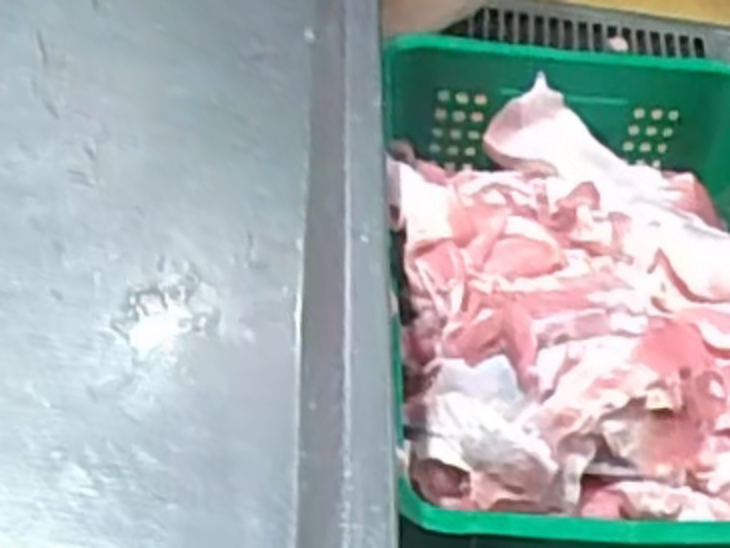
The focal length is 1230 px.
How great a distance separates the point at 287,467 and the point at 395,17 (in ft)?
6.019

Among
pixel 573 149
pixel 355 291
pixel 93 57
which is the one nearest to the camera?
pixel 355 291

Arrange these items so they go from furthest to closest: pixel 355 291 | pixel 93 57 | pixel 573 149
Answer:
1. pixel 573 149
2. pixel 93 57
3. pixel 355 291

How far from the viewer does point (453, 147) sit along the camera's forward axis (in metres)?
1.187

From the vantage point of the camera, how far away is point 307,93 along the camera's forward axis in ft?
3.071

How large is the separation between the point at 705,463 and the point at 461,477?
0.183 m

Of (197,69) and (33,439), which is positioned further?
(197,69)

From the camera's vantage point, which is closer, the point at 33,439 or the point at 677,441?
the point at 33,439

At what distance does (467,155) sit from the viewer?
3.904 ft

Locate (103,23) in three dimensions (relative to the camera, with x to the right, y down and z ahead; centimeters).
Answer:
(-20.0, -19.2, 98.1)

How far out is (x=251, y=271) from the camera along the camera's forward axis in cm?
79.0

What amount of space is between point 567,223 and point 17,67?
426 millimetres

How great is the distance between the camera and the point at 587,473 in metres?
0.822

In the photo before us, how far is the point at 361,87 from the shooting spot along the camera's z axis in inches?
36.25

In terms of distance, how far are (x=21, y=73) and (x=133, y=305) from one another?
0.259 m

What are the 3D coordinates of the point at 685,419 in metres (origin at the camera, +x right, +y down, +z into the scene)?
(0.224, 0.101, 0.842)

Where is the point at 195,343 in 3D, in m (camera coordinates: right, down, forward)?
(-0.100, 0.041, 0.731)

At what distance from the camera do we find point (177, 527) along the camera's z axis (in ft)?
2.107

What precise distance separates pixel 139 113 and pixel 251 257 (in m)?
0.173

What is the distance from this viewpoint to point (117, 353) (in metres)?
0.726

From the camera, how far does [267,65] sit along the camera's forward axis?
95.8 centimetres

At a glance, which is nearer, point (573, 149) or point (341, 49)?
point (341, 49)

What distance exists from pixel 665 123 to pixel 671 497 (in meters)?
0.457
